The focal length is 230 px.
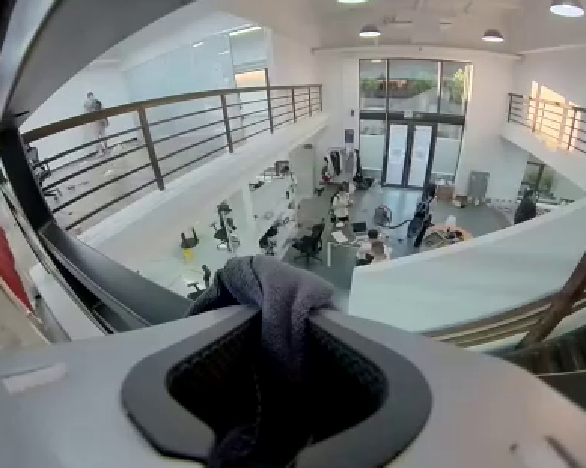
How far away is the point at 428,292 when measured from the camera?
1708 mm

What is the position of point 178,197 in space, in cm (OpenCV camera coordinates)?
(-98.0, -29.2, 179.6)

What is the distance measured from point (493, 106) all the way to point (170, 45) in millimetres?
7969

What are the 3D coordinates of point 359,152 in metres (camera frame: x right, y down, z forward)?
(1.986, -2.385, 6.298)

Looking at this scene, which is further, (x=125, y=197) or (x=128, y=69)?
(x=128, y=69)

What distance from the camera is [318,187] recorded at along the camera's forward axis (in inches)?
279.16

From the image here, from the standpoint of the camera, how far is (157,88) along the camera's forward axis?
164.86 inches

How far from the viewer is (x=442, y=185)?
5.79m

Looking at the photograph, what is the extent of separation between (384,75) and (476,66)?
2437 mm

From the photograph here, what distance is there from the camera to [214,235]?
5362mm

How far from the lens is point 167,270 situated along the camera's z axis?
15.708 ft

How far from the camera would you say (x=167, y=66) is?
384.8 cm

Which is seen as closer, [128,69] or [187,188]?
[187,188]

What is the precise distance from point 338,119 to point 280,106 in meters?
2.92

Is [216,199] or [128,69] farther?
[128,69]

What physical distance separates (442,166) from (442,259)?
5778 millimetres

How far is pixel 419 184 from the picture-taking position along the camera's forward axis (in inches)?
247.99

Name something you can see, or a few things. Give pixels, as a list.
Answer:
- grey cloth (274, 303)
